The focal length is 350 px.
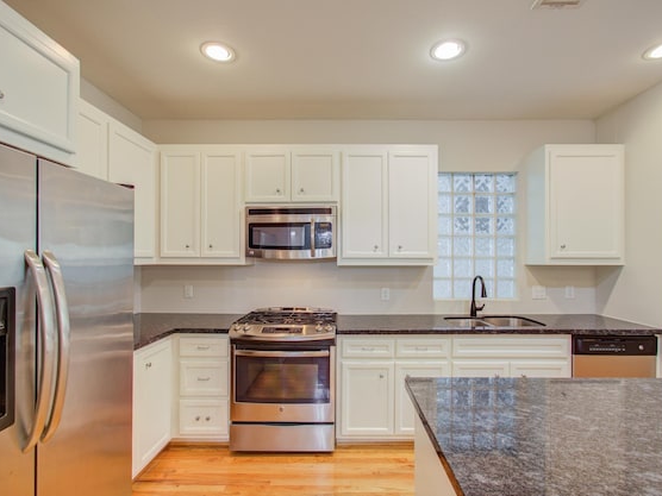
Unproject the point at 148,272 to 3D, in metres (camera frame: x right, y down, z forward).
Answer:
(-1.62, 0.22, 3.13)

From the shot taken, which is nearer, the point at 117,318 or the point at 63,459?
the point at 63,459

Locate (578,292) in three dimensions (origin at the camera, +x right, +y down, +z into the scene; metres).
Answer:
(2.19, 0.39, 3.11)

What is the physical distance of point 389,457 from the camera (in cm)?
242

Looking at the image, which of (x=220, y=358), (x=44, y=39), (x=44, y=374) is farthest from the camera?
(x=220, y=358)

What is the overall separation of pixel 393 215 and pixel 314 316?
1.03 meters

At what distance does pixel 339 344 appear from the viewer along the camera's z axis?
2.50 m

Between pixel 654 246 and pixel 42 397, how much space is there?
3507 millimetres

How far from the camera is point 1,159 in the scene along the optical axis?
1009mm

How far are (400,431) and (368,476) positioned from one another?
1.32 feet

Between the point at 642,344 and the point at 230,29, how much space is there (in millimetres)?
3289

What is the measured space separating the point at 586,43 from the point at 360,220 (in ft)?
5.72

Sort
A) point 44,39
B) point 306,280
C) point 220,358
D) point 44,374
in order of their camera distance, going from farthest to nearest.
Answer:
1. point 306,280
2. point 220,358
3. point 44,39
4. point 44,374

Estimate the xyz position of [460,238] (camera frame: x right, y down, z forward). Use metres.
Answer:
(1.20, -0.09, 3.27)

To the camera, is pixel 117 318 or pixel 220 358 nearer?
pixel 117 318

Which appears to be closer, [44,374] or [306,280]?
[44,374]

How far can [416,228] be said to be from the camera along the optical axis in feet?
9.09

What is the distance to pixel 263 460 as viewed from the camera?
2.38 metres

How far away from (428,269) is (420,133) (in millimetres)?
1215

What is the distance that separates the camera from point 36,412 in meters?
1.07

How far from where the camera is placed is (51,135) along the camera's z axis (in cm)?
141

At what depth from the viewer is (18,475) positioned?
105 cm

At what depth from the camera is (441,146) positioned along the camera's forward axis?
315 centimetres
